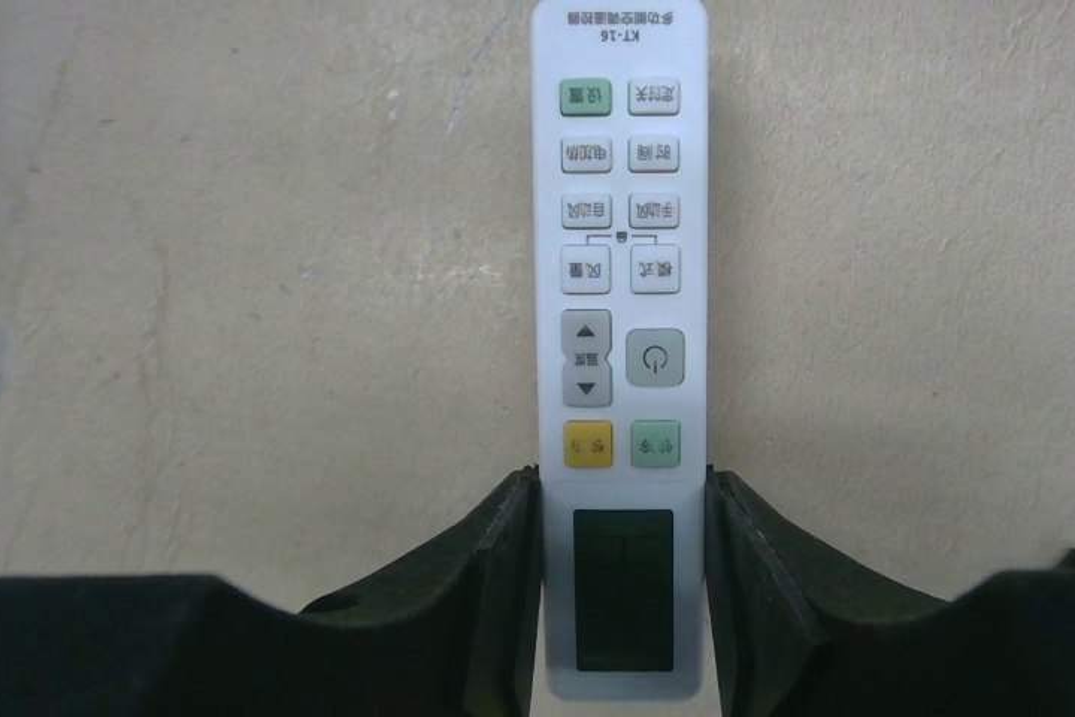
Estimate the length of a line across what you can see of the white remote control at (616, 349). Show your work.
Real span ≈ 3.5 cm
Edge pixels: (538, 349), (706, 349)
Span in the image = 706 - 538 = 168 px
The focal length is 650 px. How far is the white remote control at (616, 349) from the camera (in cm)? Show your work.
Depth = focal length × real span / span in the image = 650 × 3.5 / 168 = 13.5 cm
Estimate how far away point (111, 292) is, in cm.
17.5
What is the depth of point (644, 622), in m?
0.140
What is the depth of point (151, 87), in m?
0.169
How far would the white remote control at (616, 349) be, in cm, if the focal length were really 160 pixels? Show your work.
Depth = focal length × real span / span in the image = 160 × 3.5 / 168 = 3.3 cm
